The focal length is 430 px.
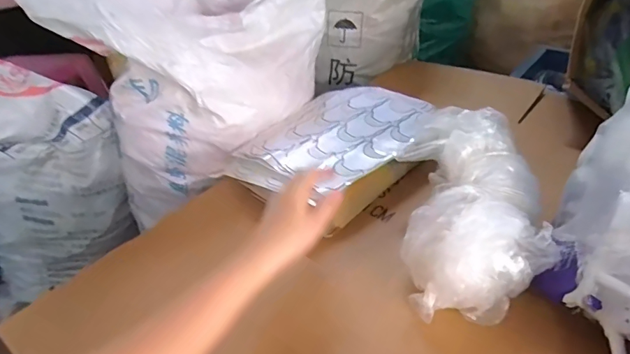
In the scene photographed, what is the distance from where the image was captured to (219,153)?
705 millimetres

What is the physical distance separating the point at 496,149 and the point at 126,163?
658mm

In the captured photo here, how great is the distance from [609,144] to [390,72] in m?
0.59

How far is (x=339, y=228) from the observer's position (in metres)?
0.60

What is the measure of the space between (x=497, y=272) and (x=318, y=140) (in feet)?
1.13

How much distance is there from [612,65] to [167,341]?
81.8 cm

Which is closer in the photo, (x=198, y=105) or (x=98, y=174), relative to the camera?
(x=198, y=105)

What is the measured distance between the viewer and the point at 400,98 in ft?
2.52

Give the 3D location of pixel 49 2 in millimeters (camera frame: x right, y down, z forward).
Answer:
(-341, -225, 566)

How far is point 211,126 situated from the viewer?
0.67 m

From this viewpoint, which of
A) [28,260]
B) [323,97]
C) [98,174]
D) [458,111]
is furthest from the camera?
[28,260]

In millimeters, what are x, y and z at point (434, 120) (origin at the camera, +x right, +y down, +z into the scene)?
(162, -76, 567)

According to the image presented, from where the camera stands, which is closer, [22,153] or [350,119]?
[350,119]

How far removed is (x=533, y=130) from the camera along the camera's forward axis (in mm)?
777

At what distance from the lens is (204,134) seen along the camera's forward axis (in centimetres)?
68.1

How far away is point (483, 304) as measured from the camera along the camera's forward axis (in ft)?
1.45

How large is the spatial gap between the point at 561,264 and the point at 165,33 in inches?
23.07

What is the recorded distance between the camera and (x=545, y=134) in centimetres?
77.5

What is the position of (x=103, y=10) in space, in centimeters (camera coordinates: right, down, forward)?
(-27.7, -22.0, 57.7)

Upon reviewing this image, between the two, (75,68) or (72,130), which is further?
(75,68)

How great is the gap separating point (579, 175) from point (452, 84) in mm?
443

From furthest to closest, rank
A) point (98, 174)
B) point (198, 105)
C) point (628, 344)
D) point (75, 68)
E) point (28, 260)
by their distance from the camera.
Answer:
point (75, 68)
point (28, 260)
point (98, 174)
point (198, 105)
point (628, 344)

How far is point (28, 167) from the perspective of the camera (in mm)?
942
